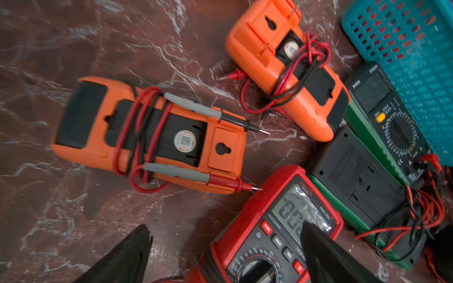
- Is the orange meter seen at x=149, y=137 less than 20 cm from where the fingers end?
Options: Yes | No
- Yes
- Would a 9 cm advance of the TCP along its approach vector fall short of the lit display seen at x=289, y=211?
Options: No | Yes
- No
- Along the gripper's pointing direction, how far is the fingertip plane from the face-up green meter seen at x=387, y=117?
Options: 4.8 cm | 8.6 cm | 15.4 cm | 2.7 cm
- 15.4 cm
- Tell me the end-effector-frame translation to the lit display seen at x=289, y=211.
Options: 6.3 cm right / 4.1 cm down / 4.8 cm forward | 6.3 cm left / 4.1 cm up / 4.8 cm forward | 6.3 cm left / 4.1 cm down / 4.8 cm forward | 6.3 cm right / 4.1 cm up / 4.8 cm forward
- 6.3 cm right / 4.1 cm down / 4.8 cm forward
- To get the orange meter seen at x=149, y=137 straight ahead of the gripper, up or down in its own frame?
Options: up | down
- up
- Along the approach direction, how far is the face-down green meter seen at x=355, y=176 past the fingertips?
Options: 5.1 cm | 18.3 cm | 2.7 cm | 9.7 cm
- 9.7 cm
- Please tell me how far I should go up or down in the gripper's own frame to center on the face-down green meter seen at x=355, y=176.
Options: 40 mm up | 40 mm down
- 40 mm down
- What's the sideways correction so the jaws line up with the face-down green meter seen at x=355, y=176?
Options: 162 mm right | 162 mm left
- 162 mm right
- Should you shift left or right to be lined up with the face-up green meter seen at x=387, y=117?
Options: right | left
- right
